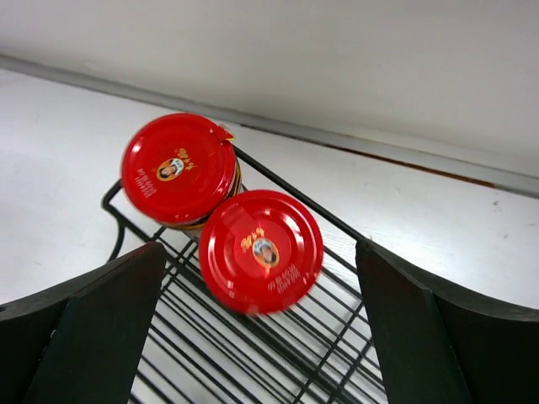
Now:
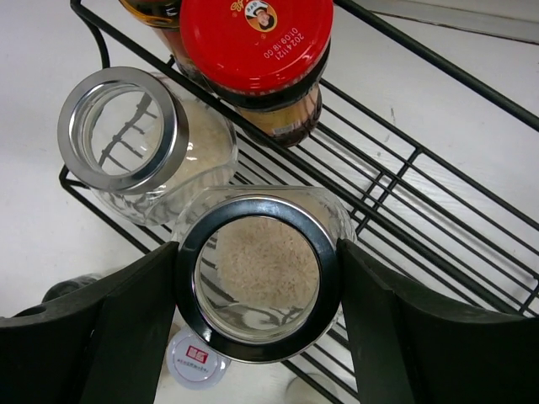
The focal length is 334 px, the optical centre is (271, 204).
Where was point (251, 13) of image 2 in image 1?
[258, 249]
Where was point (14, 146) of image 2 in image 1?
[11, 260]
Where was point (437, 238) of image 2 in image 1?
hidden
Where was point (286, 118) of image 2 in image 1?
hidden
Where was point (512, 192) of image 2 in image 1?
hidden
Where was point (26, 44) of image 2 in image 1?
[38, 165]
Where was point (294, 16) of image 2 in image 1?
[292, 254]
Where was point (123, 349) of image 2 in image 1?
on the gripper
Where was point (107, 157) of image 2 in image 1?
hidden
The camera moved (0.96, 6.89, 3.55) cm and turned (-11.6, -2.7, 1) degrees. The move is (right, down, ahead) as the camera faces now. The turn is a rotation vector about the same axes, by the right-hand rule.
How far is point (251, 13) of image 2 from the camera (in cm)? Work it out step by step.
Same point in image 1: (258, 249)
Lens distortion: small
Without the rotation = (258, 249) rotated by (11.6, 2.7, -1) degrees = (274, 181)
Shift in y = 181 - 13 = 168 px
Pixels from centre = 181 - 204 = -23 px
Depth = (focal length * move down - pixels from centre * move ahead) / shift = (334 * 6.89 - (-23) * 3.55) / 168 = (2301.26 - (-81.65)) / 168 = 2382.91 / 168 = 14.2 cm
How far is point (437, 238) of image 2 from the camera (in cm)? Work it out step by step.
Same point in image 1: hidden, so can't triangulate
Depth ≈ 38.7 cm
